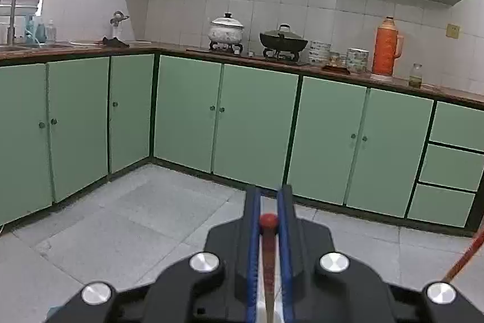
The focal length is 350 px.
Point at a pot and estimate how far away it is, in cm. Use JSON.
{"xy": [279, 40], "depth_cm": 204.4}
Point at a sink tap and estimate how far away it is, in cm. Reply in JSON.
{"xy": [9, 40], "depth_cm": 141.4}
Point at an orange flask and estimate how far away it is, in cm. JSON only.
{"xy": [388, 40], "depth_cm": 174.1}
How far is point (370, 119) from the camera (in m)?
1.772
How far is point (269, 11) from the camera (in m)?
2.407
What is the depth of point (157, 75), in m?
2.147
